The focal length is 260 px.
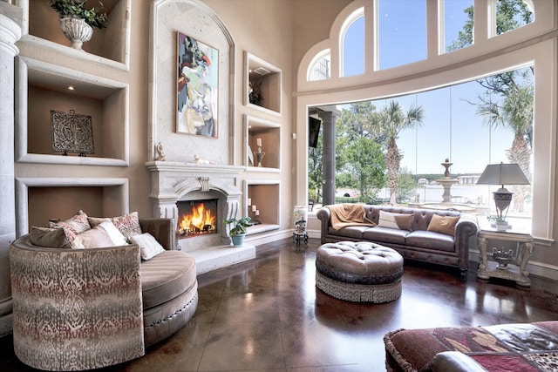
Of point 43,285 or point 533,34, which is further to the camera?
point 533,34

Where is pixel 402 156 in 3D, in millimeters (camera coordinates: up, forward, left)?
(675, 5926, -2810)

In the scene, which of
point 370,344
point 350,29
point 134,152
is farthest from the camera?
point 350,29

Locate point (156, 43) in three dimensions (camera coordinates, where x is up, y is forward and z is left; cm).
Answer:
(201, 369, 174)

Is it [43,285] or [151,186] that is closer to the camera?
[43,285]

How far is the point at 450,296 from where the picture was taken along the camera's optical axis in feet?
9.86

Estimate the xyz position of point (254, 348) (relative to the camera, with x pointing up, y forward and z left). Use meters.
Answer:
(-1.27, 2.03, 0.19)

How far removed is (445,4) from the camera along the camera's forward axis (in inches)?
189

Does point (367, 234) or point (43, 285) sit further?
point (367, 234)

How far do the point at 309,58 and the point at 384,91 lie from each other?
6.48ft

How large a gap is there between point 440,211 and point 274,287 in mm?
3203

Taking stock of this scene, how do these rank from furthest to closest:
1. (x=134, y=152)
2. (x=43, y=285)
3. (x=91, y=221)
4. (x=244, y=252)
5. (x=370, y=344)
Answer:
(x=244, y=252) → (x=134, y=152) → (x=91, y=221) → (x=370, y=344) → (x=43, y=285)

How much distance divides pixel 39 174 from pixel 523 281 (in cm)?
582

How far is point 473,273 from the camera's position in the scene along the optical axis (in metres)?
3.82

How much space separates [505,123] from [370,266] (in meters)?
4.07

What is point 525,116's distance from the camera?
438 centimetres

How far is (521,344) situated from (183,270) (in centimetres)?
228

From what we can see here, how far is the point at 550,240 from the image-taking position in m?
3.56

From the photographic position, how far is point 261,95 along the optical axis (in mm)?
6164

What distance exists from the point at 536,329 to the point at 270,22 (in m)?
6.30

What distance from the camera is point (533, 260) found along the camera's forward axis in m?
3.72

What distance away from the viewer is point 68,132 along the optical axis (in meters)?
3.26

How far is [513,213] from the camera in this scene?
4.47 m
